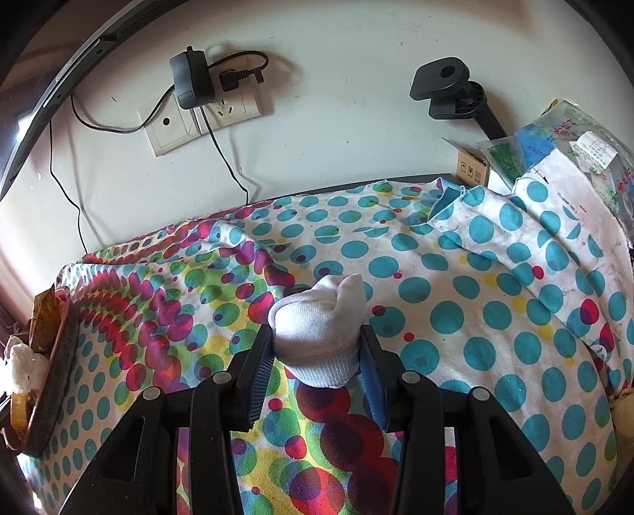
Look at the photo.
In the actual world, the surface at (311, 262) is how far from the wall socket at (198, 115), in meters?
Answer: 0.271m.
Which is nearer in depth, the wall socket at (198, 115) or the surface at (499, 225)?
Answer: The surface at (499, 225).
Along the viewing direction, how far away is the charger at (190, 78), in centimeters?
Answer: 19.9cm.
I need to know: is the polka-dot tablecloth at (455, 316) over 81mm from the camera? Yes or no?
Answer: Yes.
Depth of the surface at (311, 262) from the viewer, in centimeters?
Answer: 23.2cm.
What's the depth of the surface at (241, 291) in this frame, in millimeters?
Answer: 223mm.
